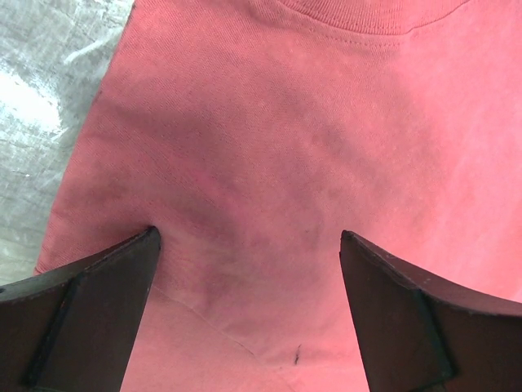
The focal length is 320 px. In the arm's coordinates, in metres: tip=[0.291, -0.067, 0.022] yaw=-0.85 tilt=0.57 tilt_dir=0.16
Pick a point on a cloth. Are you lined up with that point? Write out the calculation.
Cloth: at (254, 128)
Where the gripper would land: (240, 224)
Offset right in the image ≈ 0.008 m
Offset up in the image ≈ 0.047 m
Image right, in the arm's axes = (cos(yaw), sin(yaw)) = (cos(-0.85), sin(-0.85)) = (0.660, -0.751)
Image up, in the arm's axes = (-sin(yaw), cos(yaw)) = (0.751, 0.660)
Move = offset right · image right + offset up · image up = 0.008 · (0.660, -0.751) + 0.047 · (0.751, 0.660) = (0.041, 0.025) m
Goal = tip + move = (0.291, -0.067) + (0.041, 0.025) = (0.332, -0.042) m
Distance to move = √(0.041² + 0.025²) = 0.048 m
Lined up (within 0.02 m)? 0.048 ≥ 0.02, so no
